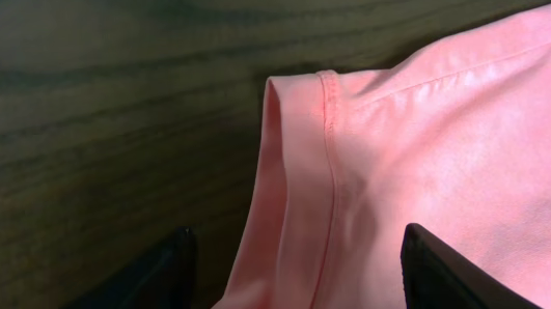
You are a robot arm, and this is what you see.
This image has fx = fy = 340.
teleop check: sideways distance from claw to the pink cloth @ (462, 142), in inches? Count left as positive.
-2.7
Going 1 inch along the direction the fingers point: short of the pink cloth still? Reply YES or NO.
YES.
